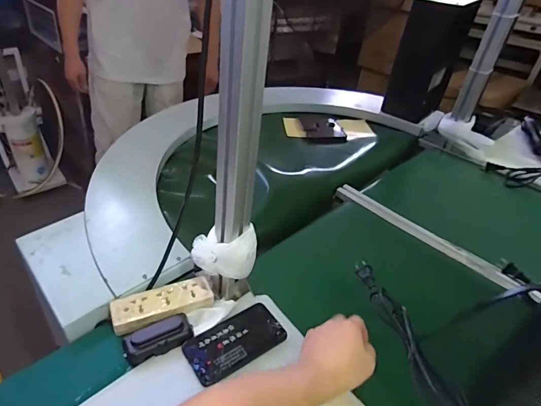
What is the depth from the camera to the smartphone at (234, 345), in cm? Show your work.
Edges: (192, 369), (276, 320)
Real size across the view ≈ 15.3 cm
Apparent size = √((276 - 192)² + (369 - 320)²) = 97 px
Focal length ≈ 380 px
Distance = focal length × real size / apparent size = 380 × 15.3 / 97 = 59.9 cm
